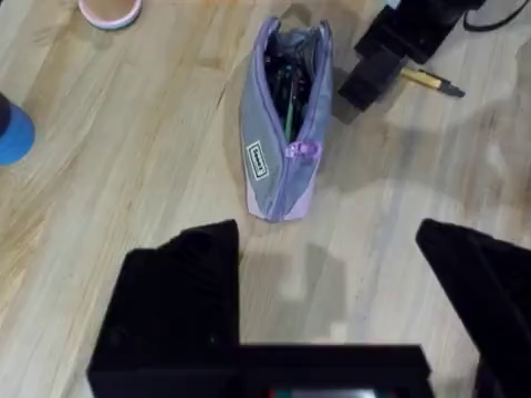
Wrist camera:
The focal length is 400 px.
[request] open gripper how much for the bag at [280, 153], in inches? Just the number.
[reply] 3.6
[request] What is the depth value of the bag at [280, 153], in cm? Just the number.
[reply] 40.8
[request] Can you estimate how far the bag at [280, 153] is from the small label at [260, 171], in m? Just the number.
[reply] 0.039
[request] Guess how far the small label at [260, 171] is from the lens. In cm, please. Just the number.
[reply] 43.8
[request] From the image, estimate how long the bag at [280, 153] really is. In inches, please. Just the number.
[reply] 8.9
